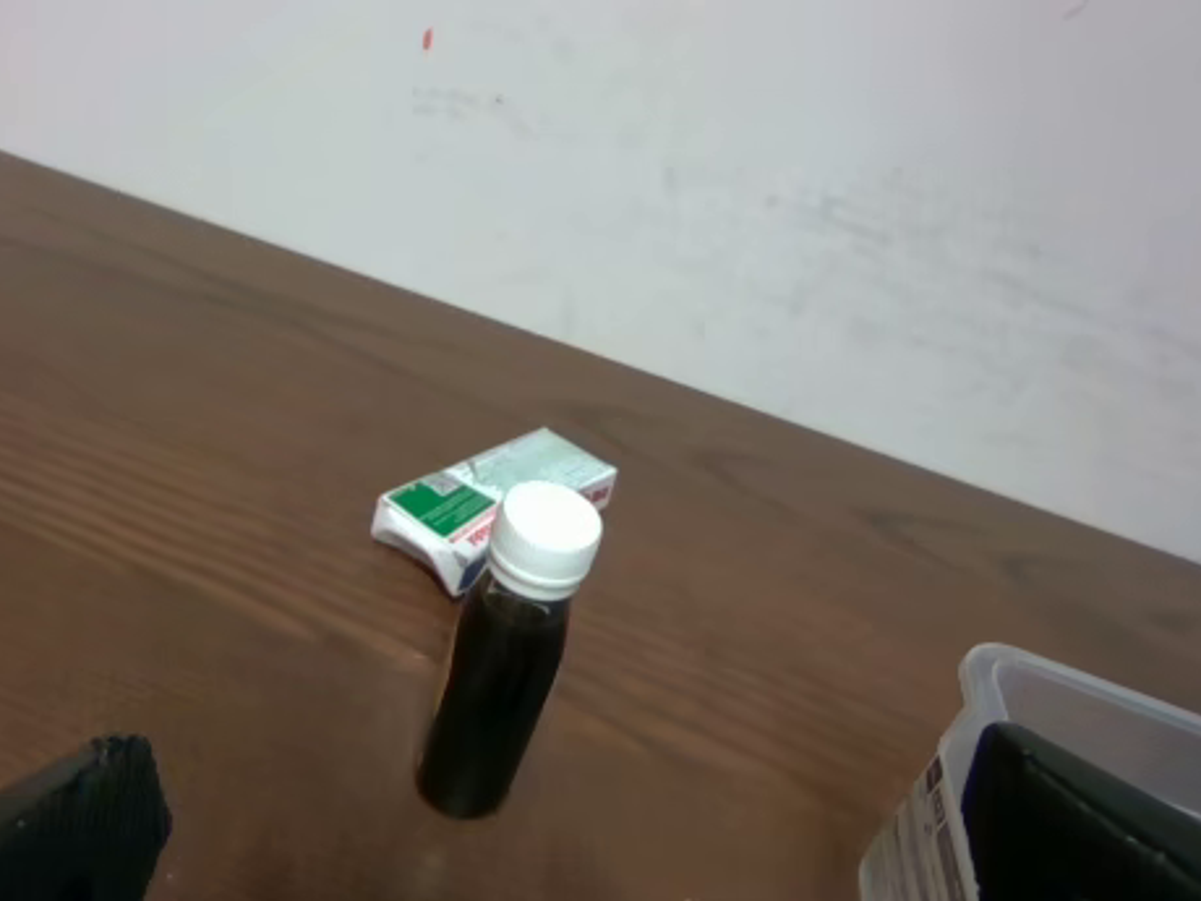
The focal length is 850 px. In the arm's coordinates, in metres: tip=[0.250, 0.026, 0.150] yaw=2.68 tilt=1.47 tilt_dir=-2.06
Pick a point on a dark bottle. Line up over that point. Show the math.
Dark bottle: pixel (546, 531)
Going straight down, the gripper lands: below the picture
Error right in the picture: about 0.017 m
Error up in the picture: about 0.125 m
Picture right, in the arm's axes = (cos(yaw), sin(yaw)) = (cos(2.68), sin(2.68)) = (-0.895, 0.445)
Picture up, in the arm's axes = (-sin(yaw), cos(yaw)) = (-0.445, -0.895)
Move = error right * picture right + error up * picture up = 0.017 * (-0.895, 0.445) + 0.125 * (-0.445, -0.895) = (-0.071, -0.104) m
New position = tip + move = (0.250, 0.026) + (-0.071, -0.104) = (0.179, -0.078) m
Distance to move = sqrt((-0.071)^2 + (-0.104)^2) = 0.126 m
Lined up before the move (within 0.02 m)? 0.126 >= 0.02, so no
